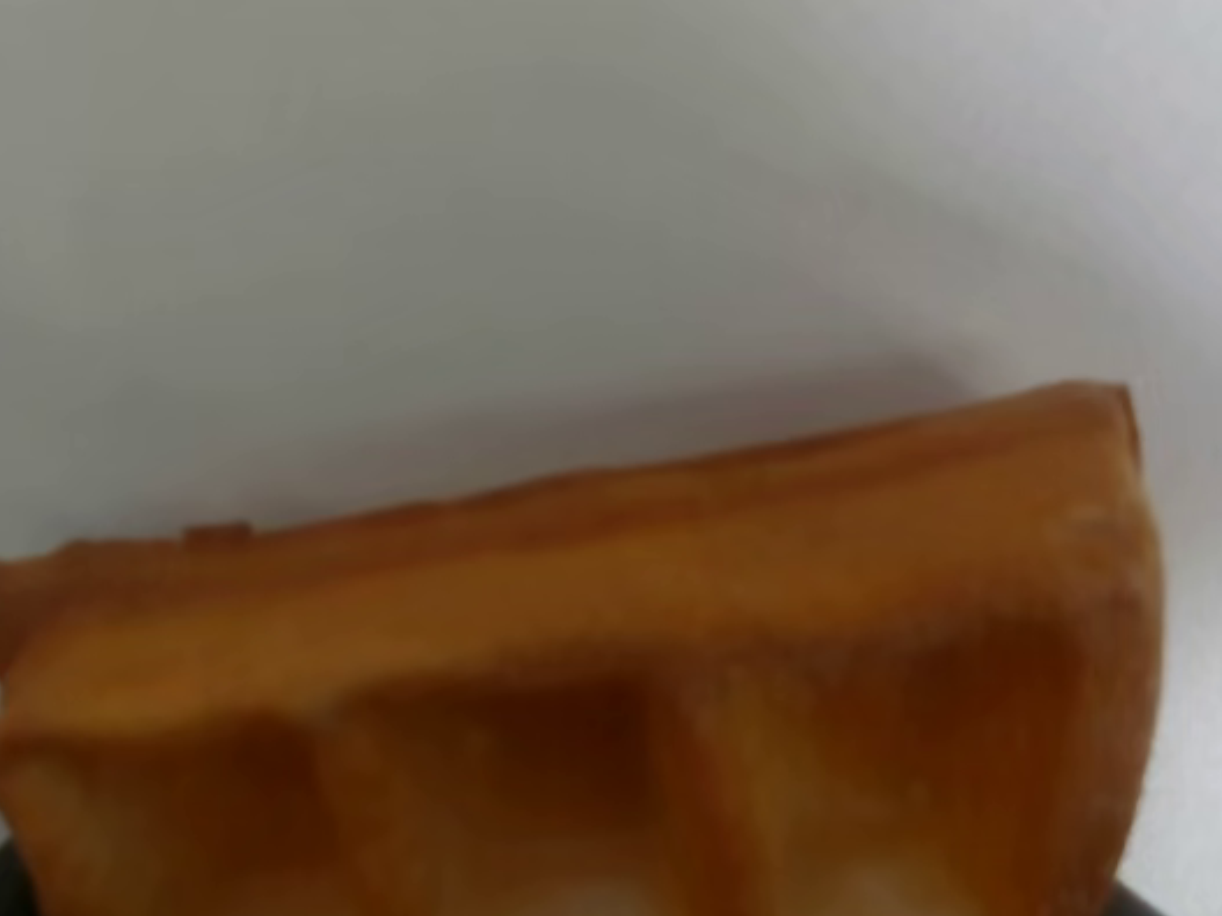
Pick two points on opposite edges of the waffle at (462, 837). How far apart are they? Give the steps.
Actual span ≈ 7.0 cm
Edge pixels: (40, 906), (1150, 727)
Span in the image = √((1150 − 40)² + (906 − 727)²) = 1124 px
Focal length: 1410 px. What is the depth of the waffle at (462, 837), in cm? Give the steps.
Depth = focal length × actual span / span in the image = 1410 × 7.0 / 1124 = 8.8 cm
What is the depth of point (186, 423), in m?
0.11
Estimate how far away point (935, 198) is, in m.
0.10
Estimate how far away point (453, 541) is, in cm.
9.5
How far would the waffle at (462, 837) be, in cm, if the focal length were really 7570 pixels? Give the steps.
Depth = focal length × actual span / span in the image = 7570 × 7.0 / 1124 = 47.1 cm
